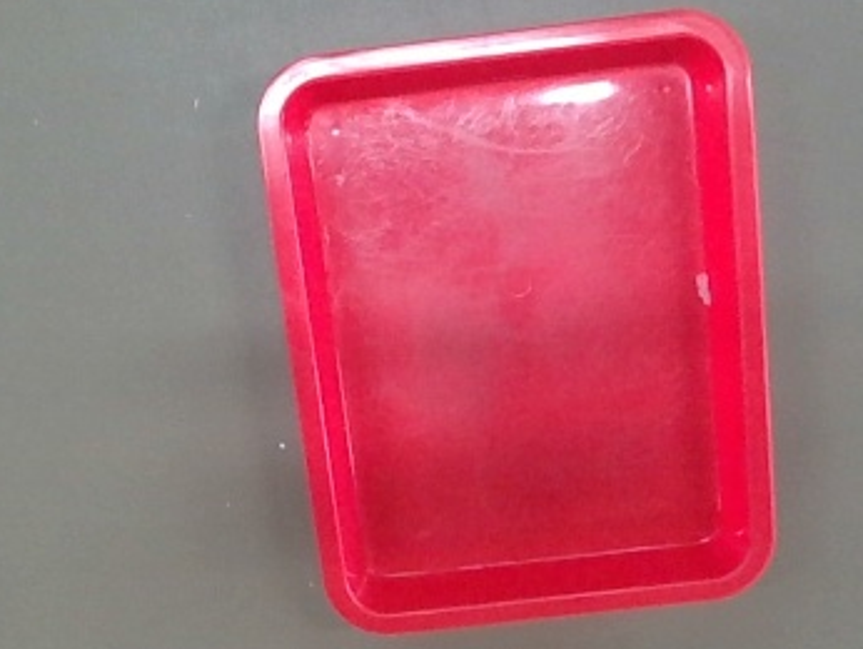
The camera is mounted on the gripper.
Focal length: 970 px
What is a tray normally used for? It is normally used for holding or carrying items.
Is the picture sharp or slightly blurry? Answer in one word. Blurry
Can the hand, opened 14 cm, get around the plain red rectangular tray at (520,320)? no
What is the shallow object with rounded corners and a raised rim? It is a red rectangular plastic tray.
